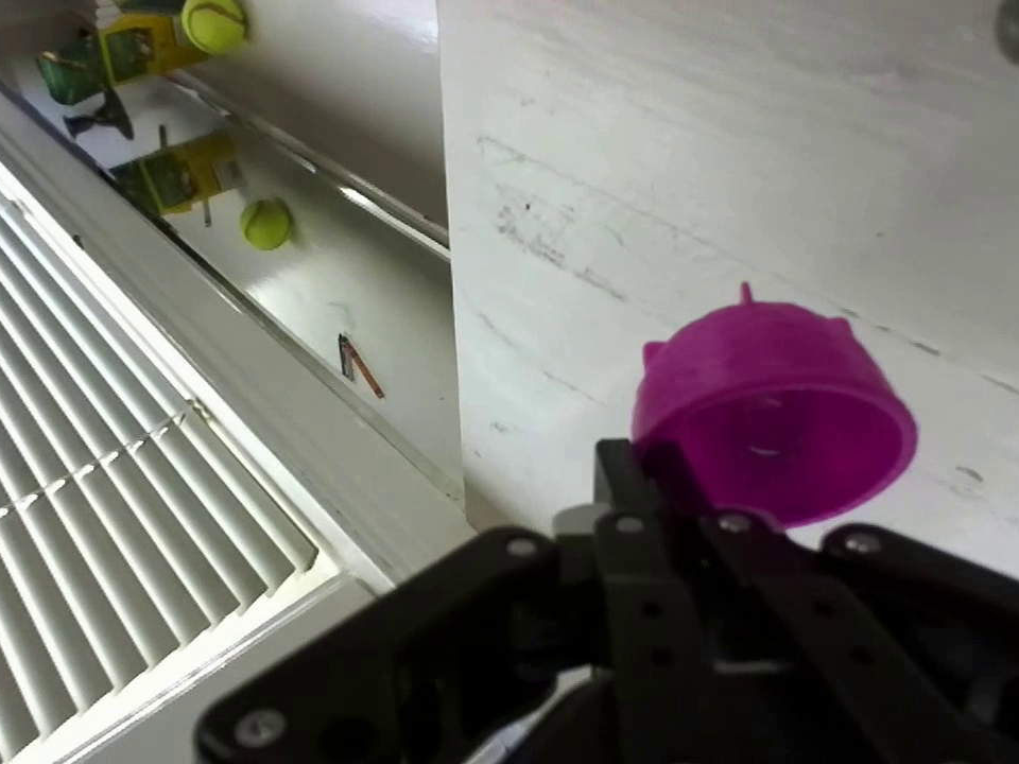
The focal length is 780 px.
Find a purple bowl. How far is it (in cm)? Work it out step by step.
Location: (752, 350)
Opposite edges: (668, 481), (865, 350)
Span in pixels = √((865 − 668)² + (481 − 350)²) = 237 px
Physical span ≈ 4.7 cm
Depth = focal length × physical span ÷ span in pixels = 780 × 4.7 ÷ 237 = 15.5 cm
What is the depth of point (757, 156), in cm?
21.4
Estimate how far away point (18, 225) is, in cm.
77.7
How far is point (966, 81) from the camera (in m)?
0.167
